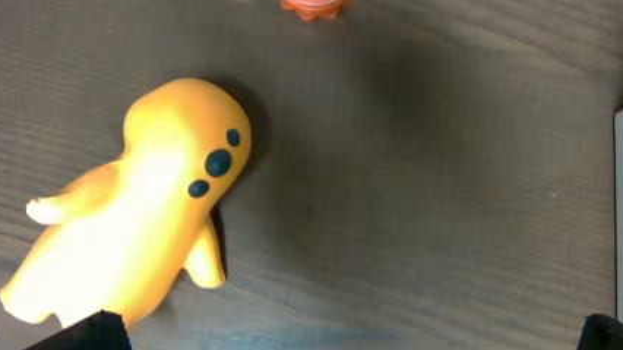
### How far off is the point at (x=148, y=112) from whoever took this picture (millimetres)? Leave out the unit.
232

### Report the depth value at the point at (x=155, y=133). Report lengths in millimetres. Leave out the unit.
225

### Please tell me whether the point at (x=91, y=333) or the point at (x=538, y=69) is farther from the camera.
point at (x=538, y=69)

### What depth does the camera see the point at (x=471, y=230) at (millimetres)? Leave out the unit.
276

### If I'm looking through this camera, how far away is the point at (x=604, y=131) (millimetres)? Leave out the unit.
289

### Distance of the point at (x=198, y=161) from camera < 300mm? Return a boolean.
true

